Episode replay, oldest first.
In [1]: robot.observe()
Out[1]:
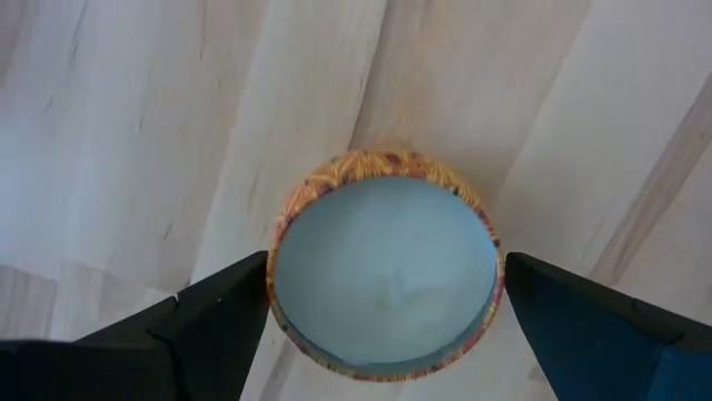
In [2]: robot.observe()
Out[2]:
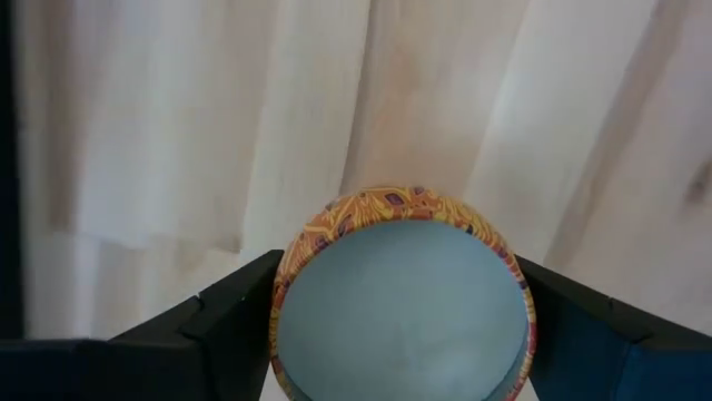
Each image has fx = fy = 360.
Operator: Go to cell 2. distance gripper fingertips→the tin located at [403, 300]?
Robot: Approximately 25 mm
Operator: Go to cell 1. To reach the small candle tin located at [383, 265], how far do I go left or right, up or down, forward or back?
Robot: Left: 4 mm / up: 8 mm / back: 14 mm
